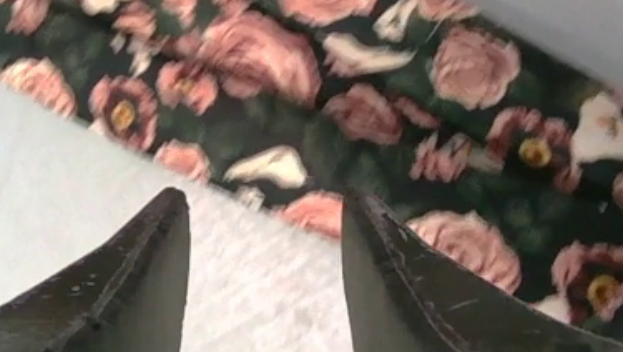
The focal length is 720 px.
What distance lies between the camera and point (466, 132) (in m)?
0.178

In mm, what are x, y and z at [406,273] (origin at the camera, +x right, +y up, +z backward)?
(12, -13, -98)

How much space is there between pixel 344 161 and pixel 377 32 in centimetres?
3.4

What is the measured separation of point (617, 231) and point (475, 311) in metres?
0.099

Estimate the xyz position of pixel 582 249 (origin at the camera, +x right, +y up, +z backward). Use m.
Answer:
(0.062, -0.017, -0.172)

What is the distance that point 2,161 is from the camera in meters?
0.231

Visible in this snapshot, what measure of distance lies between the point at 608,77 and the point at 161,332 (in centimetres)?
12.1

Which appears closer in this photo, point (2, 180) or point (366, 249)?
point (366, 249)

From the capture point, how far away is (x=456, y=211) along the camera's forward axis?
0.178 meters

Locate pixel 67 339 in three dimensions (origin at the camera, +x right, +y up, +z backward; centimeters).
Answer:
(-2.5, -1.7, -7.4)

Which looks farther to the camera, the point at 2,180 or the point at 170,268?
the point at 2,180

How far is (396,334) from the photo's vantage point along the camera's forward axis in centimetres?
8.5

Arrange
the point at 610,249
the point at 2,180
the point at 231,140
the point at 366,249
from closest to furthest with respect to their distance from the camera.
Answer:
the point at 366,249 < the point at 610,249 < the point at 231,140 < the point at 2,180

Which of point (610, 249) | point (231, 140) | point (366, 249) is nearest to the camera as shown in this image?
point (366, 249)

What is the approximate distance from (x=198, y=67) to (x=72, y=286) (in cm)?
11.5

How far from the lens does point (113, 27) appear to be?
8.10 inches

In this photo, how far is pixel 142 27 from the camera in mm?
203

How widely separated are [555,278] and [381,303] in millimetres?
93

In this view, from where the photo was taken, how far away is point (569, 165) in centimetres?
17.1

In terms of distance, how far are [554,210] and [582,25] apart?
4.4 cm

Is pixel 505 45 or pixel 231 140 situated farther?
pixel 231 140

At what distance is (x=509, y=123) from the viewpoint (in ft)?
0.570

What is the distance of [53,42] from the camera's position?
0.691ft
